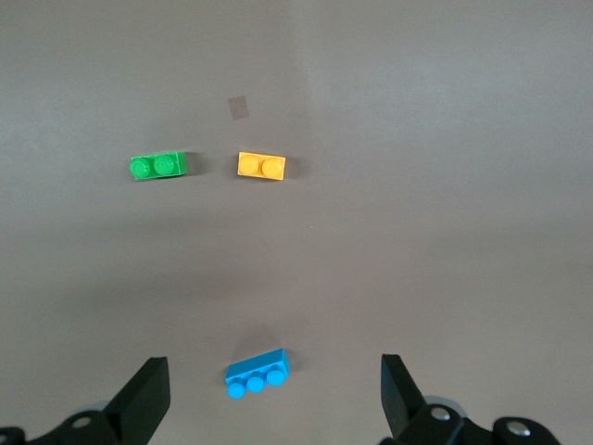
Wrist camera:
Prompt: Tell me how long the green brick at (161, 164) is, end to end. Give it in centimetres.
Response: 7.5 cm

Prompt: the green brick at (161, 164) broader than 1 cm
Return a boolean.
Response: true

Prompt: How far from the camera would you say the block at (252, 375) is, in centimetres?
Response: 54.8 cm

Prompt: Give me the longest visible dimension of the block at (252, 375). Give it in centimetres.
Response: 9.8 cm

